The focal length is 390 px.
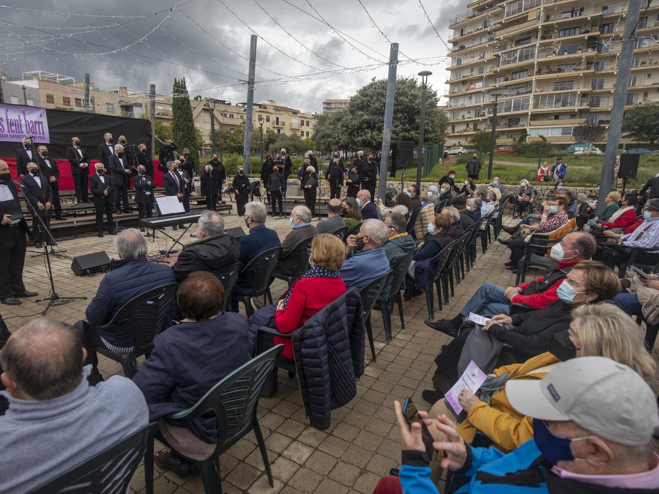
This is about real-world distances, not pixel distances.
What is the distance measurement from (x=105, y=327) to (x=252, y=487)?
154cm

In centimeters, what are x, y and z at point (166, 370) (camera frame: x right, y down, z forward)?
(-83, 63, 191)

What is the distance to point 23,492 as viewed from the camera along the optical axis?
116 cm

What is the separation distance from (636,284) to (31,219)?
11.0 metres

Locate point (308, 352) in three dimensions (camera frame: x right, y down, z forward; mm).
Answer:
(-139, 680, 2473)

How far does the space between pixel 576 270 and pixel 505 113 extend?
190 ft

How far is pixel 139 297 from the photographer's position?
8.90ft

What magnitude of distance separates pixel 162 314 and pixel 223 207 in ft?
35.5

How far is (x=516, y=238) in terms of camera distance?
7.49 metres

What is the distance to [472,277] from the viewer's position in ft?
23.2

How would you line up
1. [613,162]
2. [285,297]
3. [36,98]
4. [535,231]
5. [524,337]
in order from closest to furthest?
[524,337]
[285,297]
[535,231]
[613,162]
[36,98]

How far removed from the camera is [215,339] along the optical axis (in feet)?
6.64

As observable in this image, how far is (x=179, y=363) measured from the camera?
6.29ft

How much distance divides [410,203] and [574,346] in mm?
5170

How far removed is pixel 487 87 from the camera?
56626 millimetres

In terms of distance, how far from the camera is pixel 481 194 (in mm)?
9394

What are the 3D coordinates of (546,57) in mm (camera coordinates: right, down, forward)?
(25759, -22563, 49073)

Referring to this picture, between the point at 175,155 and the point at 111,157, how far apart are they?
4.92 m

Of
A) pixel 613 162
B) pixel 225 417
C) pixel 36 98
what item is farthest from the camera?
pixel 36 98

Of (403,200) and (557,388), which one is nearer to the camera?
(557,388)

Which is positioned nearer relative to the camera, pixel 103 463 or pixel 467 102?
pixel 103 463

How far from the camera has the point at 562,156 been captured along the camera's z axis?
2695cm
